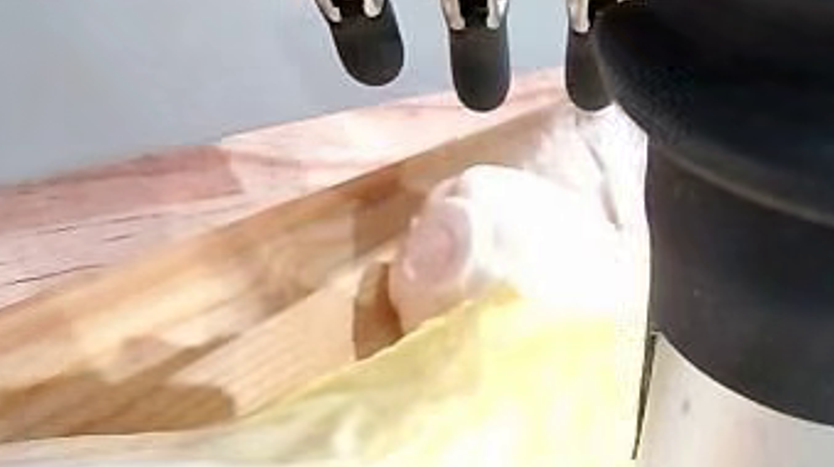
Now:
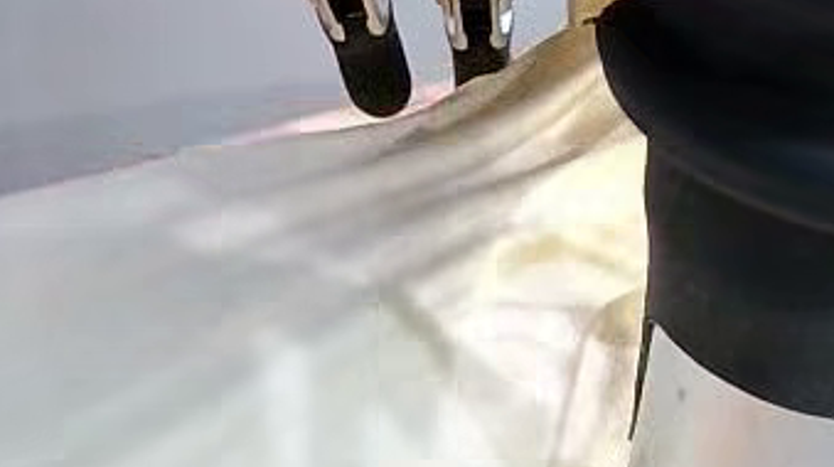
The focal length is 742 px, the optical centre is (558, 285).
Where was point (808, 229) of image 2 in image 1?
on the gripper
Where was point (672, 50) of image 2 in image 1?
on the gripper
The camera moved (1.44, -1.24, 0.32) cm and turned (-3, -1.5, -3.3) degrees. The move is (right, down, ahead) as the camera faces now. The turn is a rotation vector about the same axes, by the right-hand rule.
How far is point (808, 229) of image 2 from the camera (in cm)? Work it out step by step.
Same point in image 1: it moves with the camera, so can't triangulate
Depth by eye ≈ 6.3 cm
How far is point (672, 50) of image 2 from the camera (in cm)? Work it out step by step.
Same point in image 1: it moves with the camera, so can't triangulate
Depth by eye ≈ 6.3 cm
